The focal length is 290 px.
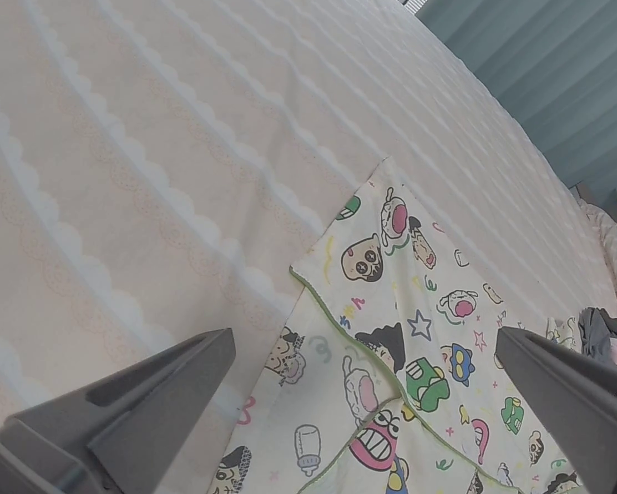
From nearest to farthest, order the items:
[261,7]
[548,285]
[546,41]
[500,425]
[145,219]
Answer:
[145,219]
[500,425]
[261,7]
[548,285]
[546,41]

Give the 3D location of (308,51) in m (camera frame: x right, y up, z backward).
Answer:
(-0.010, 0.279, -0.357)

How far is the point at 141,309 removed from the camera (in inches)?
6.82

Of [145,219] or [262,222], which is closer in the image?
[145,219]

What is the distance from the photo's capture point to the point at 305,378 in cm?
20.3

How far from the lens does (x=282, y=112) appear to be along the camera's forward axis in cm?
28.6

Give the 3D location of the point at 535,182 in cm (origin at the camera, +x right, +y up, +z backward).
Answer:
(65.9, 16.8, -66.0)

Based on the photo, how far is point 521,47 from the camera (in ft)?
2.756

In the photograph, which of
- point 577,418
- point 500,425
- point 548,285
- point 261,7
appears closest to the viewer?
point 577,418

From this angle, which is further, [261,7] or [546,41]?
[546,41]

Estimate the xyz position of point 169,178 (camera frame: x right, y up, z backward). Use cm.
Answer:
(-10.7, 4.8, -20.9)

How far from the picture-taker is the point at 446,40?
1004 millimetres

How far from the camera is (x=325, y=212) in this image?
26.6 cm

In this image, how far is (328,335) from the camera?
221mm

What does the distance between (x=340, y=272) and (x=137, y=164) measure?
18.2 centimetres

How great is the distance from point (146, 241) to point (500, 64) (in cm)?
147.7

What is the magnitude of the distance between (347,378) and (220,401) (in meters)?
0.093

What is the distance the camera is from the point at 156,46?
240mm

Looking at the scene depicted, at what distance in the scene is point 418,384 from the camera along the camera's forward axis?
0.769 ft

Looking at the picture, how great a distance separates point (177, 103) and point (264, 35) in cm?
18.9

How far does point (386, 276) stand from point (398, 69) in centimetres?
44.9

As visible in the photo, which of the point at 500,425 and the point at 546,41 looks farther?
the point at 546,41

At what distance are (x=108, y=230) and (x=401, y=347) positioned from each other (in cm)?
24.1
